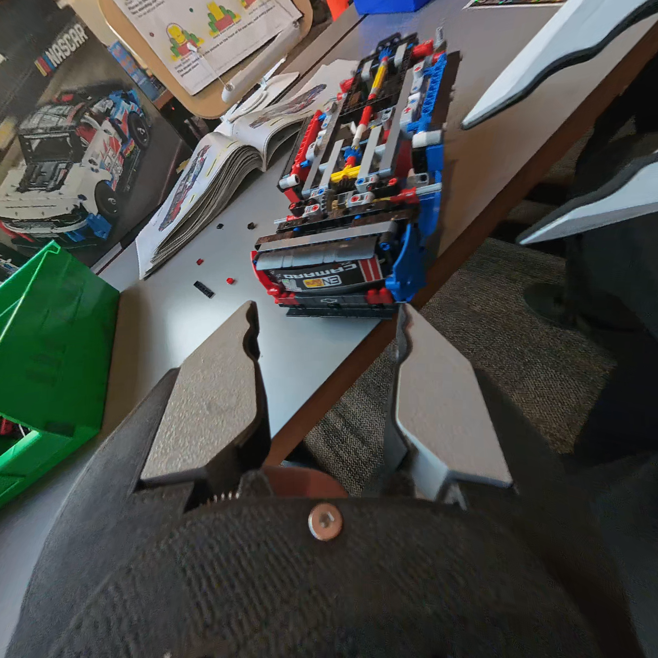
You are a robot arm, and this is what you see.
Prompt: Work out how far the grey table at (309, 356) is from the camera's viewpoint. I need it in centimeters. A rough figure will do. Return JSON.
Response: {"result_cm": 22}

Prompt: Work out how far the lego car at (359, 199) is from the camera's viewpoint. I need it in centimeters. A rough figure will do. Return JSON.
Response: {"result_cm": 18}

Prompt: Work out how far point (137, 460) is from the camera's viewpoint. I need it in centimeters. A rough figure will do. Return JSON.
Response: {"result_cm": 6}

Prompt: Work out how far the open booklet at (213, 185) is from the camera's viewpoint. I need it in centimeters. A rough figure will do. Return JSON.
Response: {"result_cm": 41}

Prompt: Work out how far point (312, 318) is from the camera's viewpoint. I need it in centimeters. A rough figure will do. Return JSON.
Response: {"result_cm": 23}

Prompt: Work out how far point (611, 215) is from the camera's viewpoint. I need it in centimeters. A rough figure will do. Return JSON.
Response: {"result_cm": 13}

